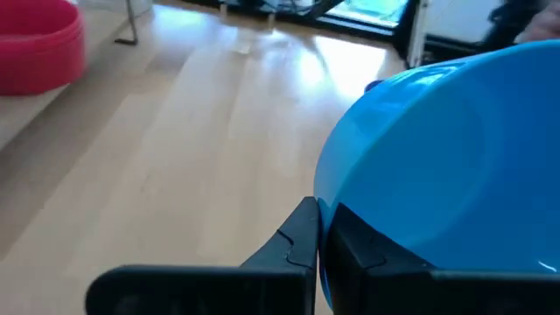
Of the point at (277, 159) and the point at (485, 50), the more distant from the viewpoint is the point at (485, 50).
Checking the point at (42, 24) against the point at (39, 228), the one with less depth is the point at (39, 228).
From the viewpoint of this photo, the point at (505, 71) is 11 cm away.
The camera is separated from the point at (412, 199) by 14 cm.
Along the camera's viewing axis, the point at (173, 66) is 45 cm out.
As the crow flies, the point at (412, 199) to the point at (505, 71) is 7 cm.
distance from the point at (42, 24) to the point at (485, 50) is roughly 89 cm
